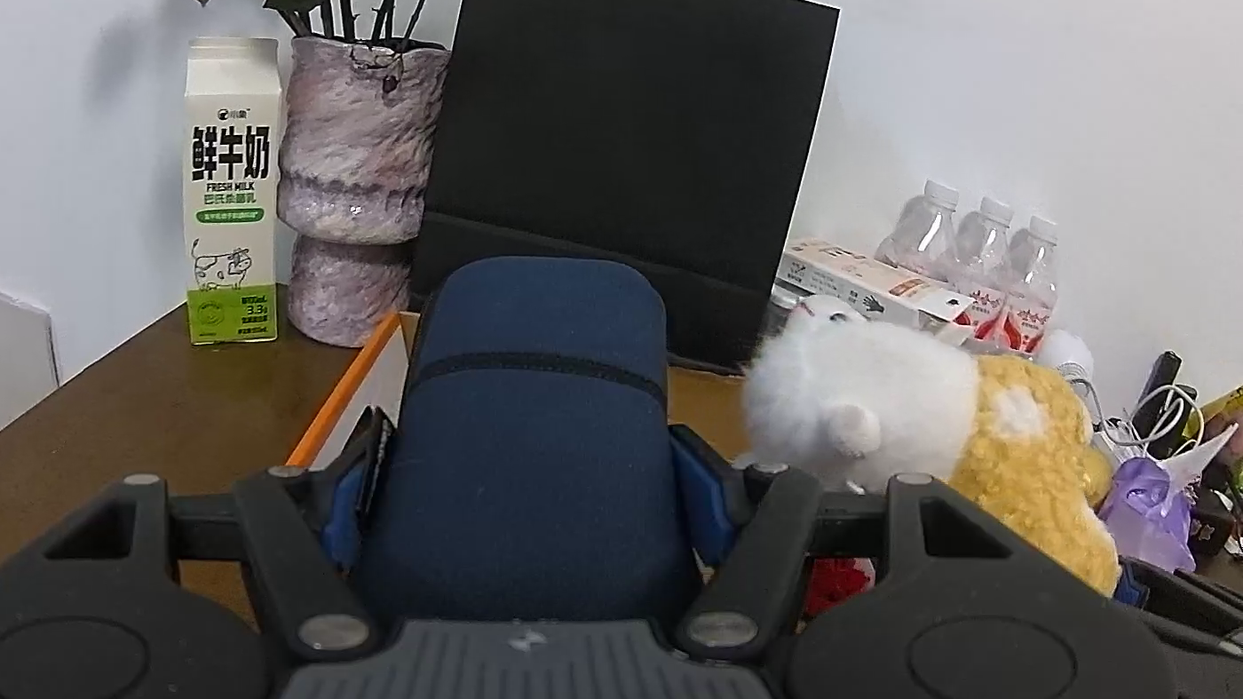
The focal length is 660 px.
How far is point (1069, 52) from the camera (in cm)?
43.1
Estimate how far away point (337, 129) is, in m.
0.447
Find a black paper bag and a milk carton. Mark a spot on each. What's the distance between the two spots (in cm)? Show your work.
Black paper bag: pixel (633, 114), depth ≈ 42.8 cm
Milk carton: pixel (233, 85), depth ≈ 42.7 cm
Offset in the image plane ≈ 28.2 cm
Depth offset = 42.8 - 42.7 = 0.1 cm
Distance = √(offset in the image plane² + depth offset²) = √(28.2² + 0.1²) = 28.2 cm
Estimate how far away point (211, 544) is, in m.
0.087
